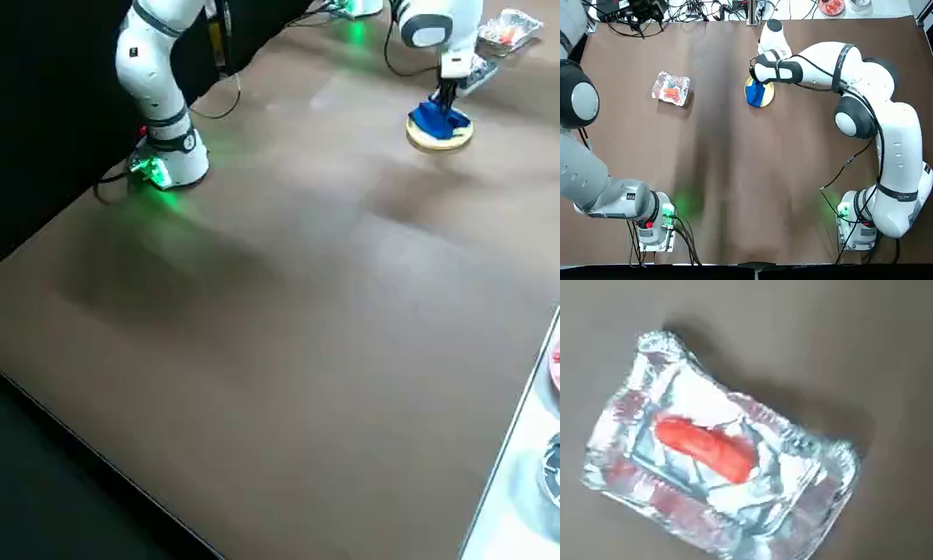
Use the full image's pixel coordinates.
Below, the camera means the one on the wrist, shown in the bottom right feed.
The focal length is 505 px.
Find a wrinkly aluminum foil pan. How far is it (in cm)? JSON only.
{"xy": [723, 475], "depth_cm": 46.2}
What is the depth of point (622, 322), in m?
0.449
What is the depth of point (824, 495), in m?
0.456
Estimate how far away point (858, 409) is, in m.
0.470
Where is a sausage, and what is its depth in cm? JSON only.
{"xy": [705, 446], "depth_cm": 45.3}
